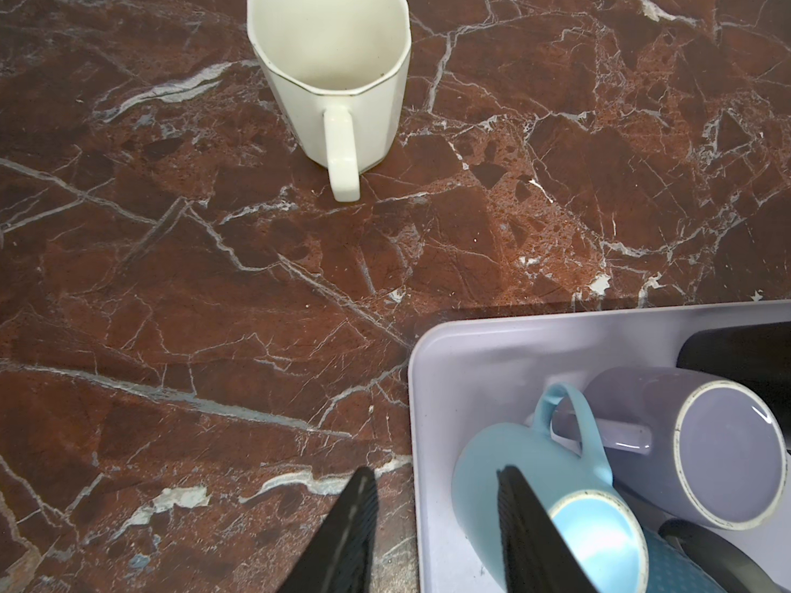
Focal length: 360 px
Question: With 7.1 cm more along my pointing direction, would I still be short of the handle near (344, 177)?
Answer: Yep

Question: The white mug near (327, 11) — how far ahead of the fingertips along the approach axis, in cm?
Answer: 20.8 cm

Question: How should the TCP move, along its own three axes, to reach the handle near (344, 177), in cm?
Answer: Left: 4.7 cm, up: 4.8 cm, forward: 13.3 cm

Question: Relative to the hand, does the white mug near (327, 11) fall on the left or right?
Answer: Left

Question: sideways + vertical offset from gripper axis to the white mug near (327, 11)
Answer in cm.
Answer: Left: 6.5 cm, up: 12.7 cm

